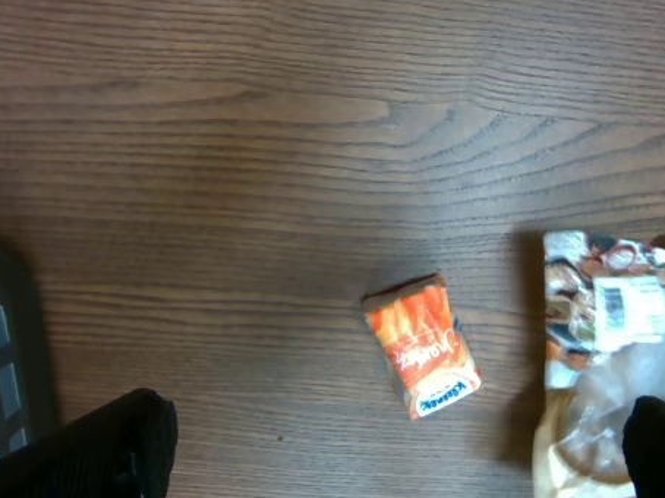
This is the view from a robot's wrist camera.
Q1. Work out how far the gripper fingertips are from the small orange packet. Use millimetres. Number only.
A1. 180

